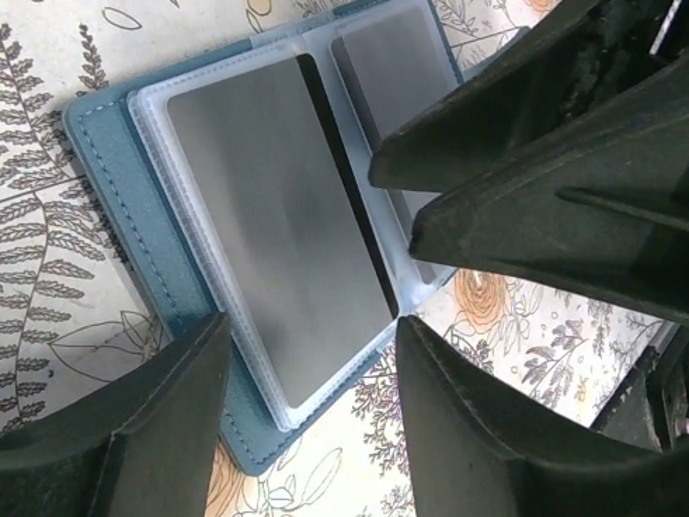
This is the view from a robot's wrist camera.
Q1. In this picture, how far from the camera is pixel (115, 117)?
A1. 129 millimeters

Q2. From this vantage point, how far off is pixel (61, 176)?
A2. 129 millimeters

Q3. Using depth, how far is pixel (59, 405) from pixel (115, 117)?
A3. 63 millimeters

